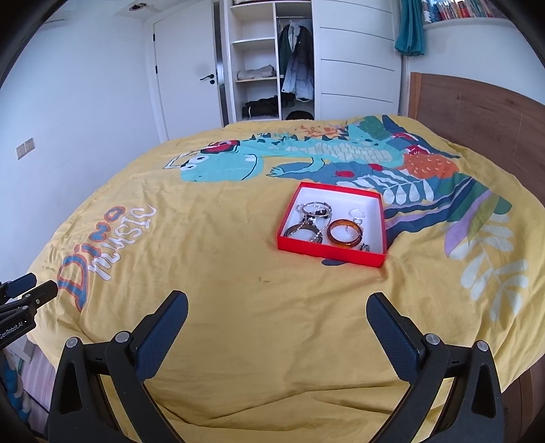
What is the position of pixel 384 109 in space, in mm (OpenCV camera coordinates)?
(896, -1030, 1373)

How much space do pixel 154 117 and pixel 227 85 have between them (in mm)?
1026

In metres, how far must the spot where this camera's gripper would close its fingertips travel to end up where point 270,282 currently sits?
0.220

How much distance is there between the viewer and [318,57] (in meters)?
1.162

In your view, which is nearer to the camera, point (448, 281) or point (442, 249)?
point (448, 281)

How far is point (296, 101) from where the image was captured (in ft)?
5.266

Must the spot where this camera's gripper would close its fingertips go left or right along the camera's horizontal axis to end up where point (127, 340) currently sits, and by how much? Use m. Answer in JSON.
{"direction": "left", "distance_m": 0.058}

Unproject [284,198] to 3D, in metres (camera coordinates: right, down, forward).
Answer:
(0.019, -0.087, 0.533)

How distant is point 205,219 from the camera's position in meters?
0.490

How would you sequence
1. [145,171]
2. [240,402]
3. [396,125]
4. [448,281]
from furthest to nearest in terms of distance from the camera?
[396,125], [145,171], [448,281], [240,402]

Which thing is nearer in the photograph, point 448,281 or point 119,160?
point 448,281

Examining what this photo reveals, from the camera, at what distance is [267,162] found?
726mm

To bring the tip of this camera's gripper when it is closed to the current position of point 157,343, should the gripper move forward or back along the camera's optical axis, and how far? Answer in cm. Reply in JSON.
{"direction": "back", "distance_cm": 6.2}

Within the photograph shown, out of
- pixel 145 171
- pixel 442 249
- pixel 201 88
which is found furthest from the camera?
pixel 201 88

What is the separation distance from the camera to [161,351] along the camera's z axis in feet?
0.227

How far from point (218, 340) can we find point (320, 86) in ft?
5.625

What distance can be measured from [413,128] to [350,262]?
36.52 inches

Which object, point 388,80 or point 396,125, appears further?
point 388,80

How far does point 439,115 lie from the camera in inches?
33.20

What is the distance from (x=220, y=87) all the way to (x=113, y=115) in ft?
3.679

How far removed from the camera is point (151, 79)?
164.8cm

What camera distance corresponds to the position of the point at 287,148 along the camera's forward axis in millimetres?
825

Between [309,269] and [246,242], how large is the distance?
14.4cm

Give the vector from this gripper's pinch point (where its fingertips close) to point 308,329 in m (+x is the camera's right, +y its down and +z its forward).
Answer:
(0.043, 0.101, 0.144)

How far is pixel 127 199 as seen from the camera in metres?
0.603

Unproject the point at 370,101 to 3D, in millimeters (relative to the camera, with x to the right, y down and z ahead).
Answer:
(761, -1067, 1348)

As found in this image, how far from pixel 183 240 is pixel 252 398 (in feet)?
1.155
